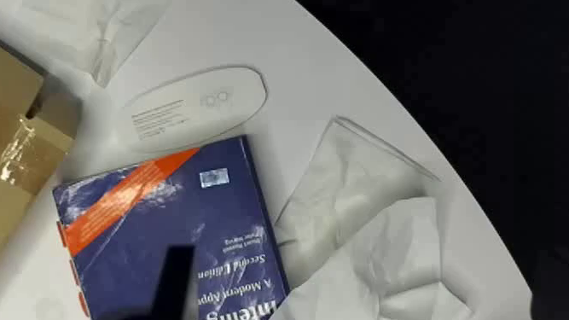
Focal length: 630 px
The range from the camera to the spot at [102, 213] is 55.8 cm.
The camera sees the spot at [264, 142] at a depth of 60.3 cm.
The estimated depth of the spot at [394, 180] from the camera is 61.4 cm.
